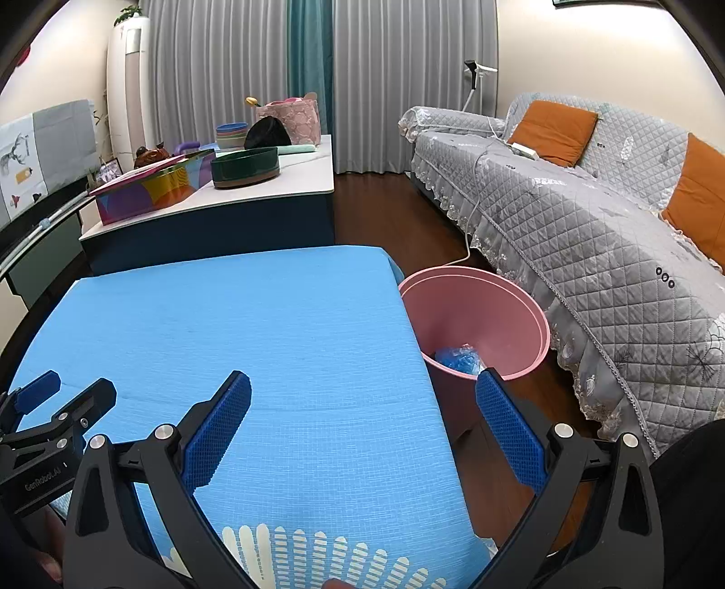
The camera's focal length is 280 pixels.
Question: Could you estimate how far the colourful box at (154, 186) is from the camera, in mm?
Answer: Its depth is about 380 millimeters.

Question: When you look at this photo, can you tell me which of the two, the white-topped low table at (299, 177) or point (354, 222), is positioned farther away from the camera that took it?
Answer: The farther one is point (354, 222).

Question: How far back from the lens is the blue mat-covered table at (254, 326), in mm?
Answer: 314 millimeters or so.

Question: Who is nearer to the camera, the dark green round tin at (245, 168) or the pink basket at (290, 118)?
Answer: Pretty sure it's the dark green round tin.

Question: Distance, the grey quilted sofa at (589, 218) to the blue mat-covered table at (254, 326), in mm?
Answer: Just about 653 millimeters.

